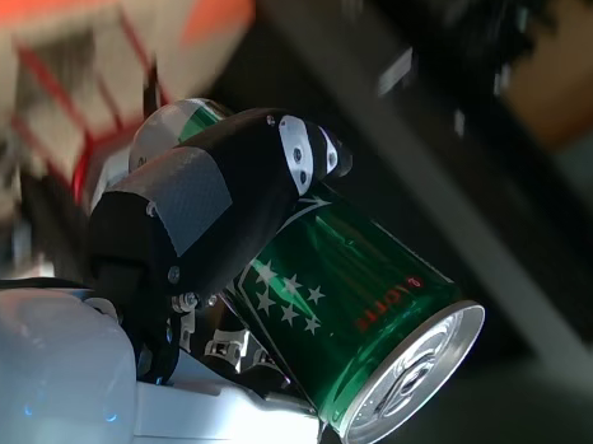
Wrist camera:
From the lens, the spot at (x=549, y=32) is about 8 feet away.
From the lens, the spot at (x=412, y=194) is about 9 feet away.
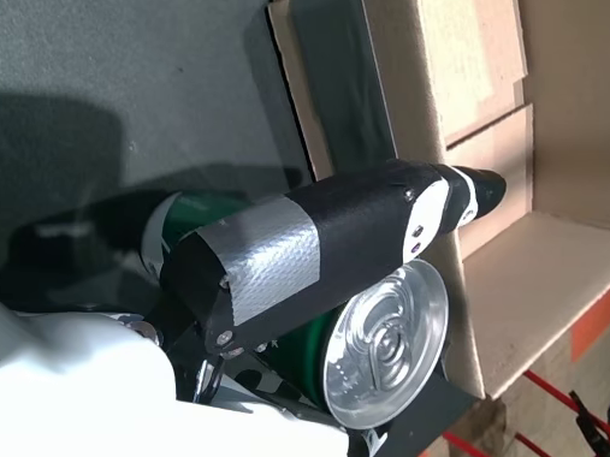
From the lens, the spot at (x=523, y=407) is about 7 feet away.
